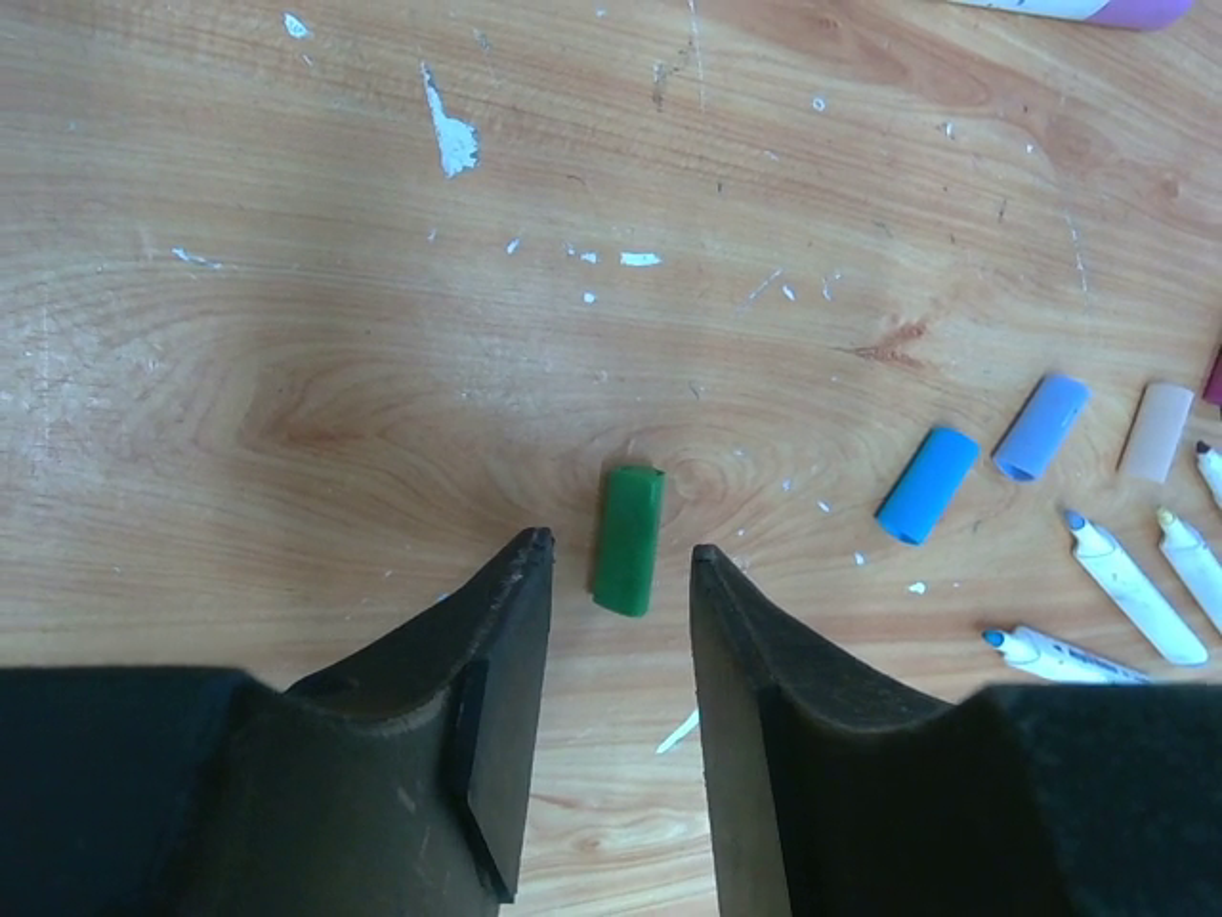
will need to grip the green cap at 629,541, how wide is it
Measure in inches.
0.5 in
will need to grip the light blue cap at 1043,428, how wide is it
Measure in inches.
0.6 in
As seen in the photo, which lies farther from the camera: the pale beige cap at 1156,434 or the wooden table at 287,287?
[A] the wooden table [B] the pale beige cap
[B] the pale beige cap
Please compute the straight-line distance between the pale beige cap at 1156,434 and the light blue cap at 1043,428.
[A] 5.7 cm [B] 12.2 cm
[A] 5.7 cm
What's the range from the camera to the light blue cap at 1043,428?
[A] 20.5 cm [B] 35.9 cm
[A] 20.5 cm
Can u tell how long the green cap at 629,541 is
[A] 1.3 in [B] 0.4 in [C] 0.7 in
[A] 1.3 in
